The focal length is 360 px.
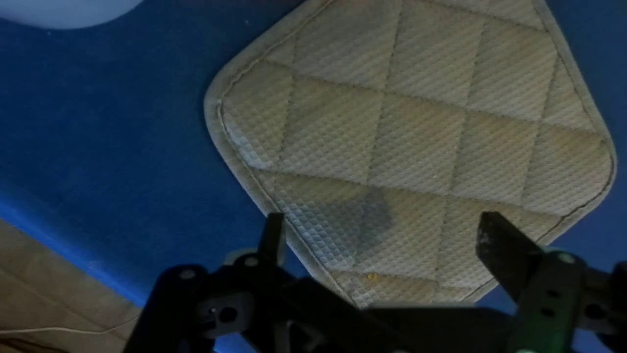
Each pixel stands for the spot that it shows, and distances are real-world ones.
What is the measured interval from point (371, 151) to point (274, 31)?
0.266ft

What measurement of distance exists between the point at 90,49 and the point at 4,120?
0.052 metres

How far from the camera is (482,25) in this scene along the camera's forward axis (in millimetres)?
203

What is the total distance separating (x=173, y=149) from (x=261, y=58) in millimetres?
65

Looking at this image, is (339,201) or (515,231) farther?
(339,201)

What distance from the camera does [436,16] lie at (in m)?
0.198

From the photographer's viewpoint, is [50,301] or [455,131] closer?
[455,131]

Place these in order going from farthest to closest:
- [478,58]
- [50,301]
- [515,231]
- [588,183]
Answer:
[50,301]
[588,183]
[478,58]
[515,231]

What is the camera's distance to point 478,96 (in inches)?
8.15

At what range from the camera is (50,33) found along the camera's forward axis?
0.544ft

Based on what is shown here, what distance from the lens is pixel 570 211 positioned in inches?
8.98

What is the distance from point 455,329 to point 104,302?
127.9 cm

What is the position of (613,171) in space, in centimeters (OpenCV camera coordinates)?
(19.0, -0.5, 22.9)

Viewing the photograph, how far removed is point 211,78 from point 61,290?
3.966 feet

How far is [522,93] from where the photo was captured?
0.694 ft

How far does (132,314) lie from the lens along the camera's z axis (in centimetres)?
113.2

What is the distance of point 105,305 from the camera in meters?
1.112

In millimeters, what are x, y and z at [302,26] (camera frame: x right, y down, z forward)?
(-7, -80, 187)

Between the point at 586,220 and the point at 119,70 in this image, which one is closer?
the point at 119,70

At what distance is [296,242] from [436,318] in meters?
0.116

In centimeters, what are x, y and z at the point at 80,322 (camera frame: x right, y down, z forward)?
(-72.6, 44.1, 110.7)

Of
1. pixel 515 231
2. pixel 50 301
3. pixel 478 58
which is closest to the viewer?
pixel 515 231

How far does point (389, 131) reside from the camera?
200 millimetres
